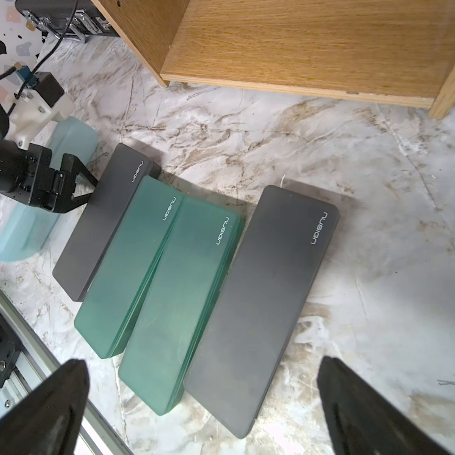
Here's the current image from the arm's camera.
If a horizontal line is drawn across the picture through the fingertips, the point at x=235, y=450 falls below it.
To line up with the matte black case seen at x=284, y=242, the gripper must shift right.
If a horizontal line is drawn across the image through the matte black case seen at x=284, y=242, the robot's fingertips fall below it.
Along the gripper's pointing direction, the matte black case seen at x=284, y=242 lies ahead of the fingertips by 5 inches.
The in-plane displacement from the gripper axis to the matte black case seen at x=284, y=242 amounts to 3 inches to the right and 1 inch down.
